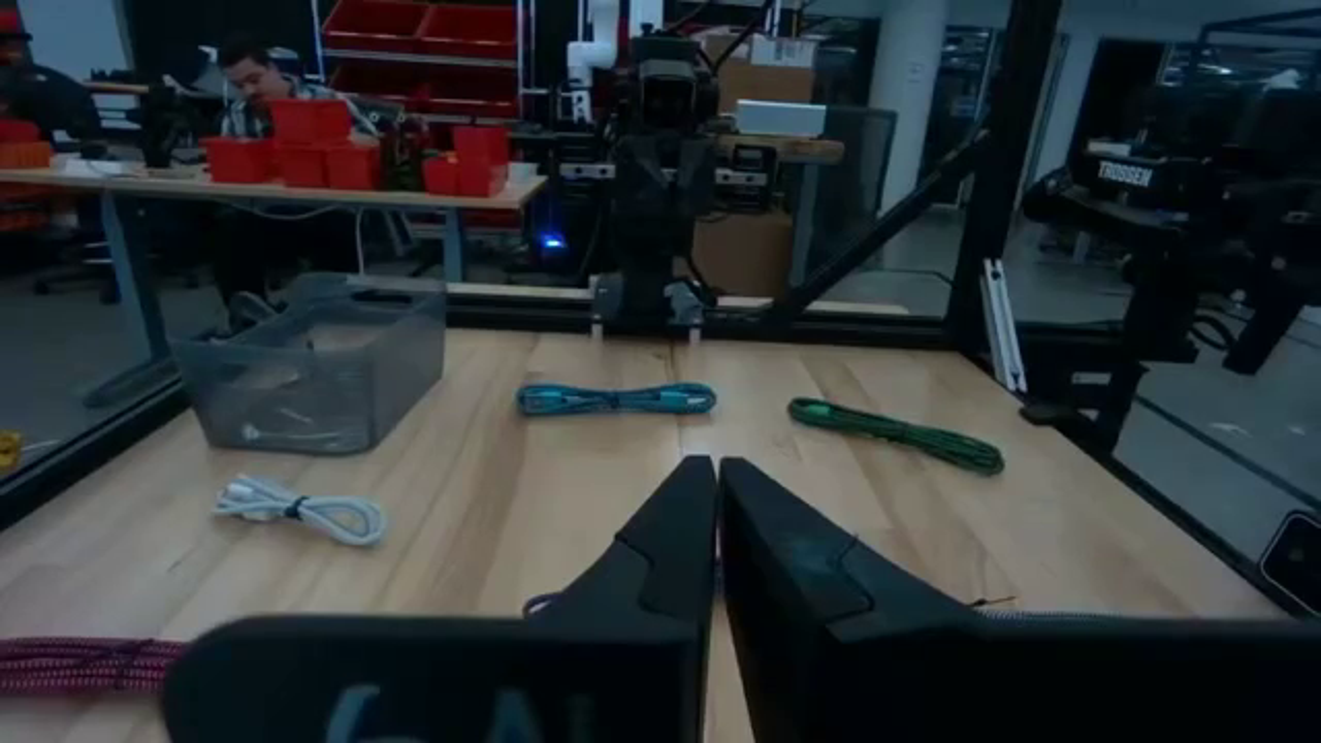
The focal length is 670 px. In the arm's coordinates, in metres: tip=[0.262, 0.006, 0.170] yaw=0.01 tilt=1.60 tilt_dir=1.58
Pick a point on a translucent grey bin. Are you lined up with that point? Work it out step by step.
Translucent grey bin: at (304, 389)
Spot straight below the gripper: below the picture
Gap right in the picture ≈ -0.251 m
Gap up in the picture ≈ 0.332 m
Picture right, in the arm's axes = (cos(yaw), sin(yaw)) = (cos(0.01), sin(0.01)) = (1.000, 0.010)
Picture up, in the arm's axes = (-sin(yaw), cos(yaw)) = (-0.010, 1.000)
Move = gap right · picture right + gap up · picture up = -0.251 · (1.000, 0.010) + 0.332 · (-0.010, 1.000) = (-0.254, 0.329) m
Goal = tip + move = (0.262, 0.006) + (-0.254, 0.329) = (0.008, 0.335) m
Length of the move = √((-0.254)² + 0.329²) = 0.416 m
Lined up (within 0.02 m)? 0.416 ≥ 0.02, so no
